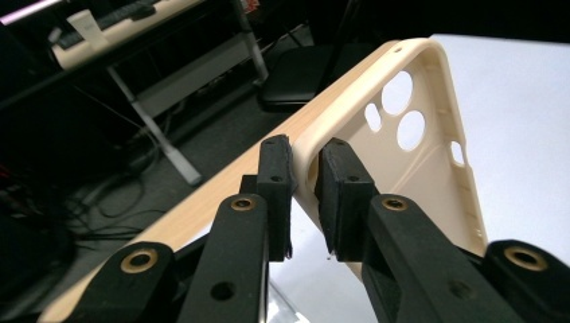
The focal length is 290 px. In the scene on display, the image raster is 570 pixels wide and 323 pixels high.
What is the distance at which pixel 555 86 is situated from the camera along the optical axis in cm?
38.9

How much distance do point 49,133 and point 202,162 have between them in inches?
27.46

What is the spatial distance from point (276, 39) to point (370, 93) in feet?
7.625

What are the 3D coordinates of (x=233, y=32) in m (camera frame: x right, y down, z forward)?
(-0.308, -0.768, 1.736)

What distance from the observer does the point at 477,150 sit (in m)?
0.353

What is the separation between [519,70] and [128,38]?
0.935 meters

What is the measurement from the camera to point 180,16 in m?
0.919

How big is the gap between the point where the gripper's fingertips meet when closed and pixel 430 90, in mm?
88

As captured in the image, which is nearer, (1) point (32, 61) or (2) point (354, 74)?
(2) point (354, 74)

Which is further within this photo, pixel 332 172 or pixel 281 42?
pixel 281 42

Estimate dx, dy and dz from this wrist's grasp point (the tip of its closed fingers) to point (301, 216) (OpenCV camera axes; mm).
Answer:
(11, 65, 249)

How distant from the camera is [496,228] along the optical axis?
284mm

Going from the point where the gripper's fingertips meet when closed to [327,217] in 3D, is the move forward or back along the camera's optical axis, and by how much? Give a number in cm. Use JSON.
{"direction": "back", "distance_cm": 1.8}

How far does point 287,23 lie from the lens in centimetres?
227.4

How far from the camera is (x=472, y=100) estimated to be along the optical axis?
415mm

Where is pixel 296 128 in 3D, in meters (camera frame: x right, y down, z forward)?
(0.020, -0.058, 0.515)

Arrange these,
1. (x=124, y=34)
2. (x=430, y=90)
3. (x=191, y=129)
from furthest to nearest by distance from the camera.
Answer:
1. (x=191, y=129)
2. (x=124, y=34)
3. (x=430, y=90)

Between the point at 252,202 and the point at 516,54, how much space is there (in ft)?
1.848

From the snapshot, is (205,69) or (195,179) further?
(205,69)

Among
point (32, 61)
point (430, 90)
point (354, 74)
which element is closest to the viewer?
point (430, 90)

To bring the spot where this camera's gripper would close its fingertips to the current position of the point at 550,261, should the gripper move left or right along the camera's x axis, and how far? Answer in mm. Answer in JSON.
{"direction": "right", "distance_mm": 43}

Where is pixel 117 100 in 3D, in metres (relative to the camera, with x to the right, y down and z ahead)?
(-0.920, -0.338, 1.596)

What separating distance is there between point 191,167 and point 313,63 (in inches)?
32.25

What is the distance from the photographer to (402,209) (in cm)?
7.2

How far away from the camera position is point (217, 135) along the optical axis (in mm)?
1662

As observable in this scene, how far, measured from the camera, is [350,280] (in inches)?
11.37

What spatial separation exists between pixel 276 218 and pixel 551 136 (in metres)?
0.406
